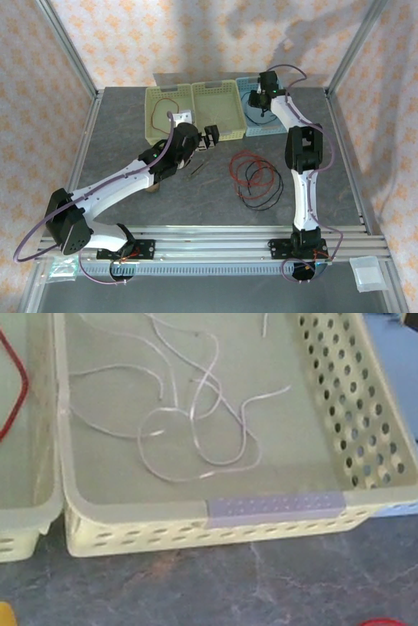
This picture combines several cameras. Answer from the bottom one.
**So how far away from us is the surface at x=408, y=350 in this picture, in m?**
About 0.517 meters.

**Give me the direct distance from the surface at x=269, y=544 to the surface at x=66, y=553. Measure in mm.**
About 127 millimeters.

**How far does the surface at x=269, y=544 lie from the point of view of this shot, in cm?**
About 38.0 centimeters.

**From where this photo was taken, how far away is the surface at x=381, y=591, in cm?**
About 38.7 centimeters.

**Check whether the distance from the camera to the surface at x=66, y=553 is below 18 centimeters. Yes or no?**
No.

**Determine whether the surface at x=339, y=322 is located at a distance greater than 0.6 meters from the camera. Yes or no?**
No.

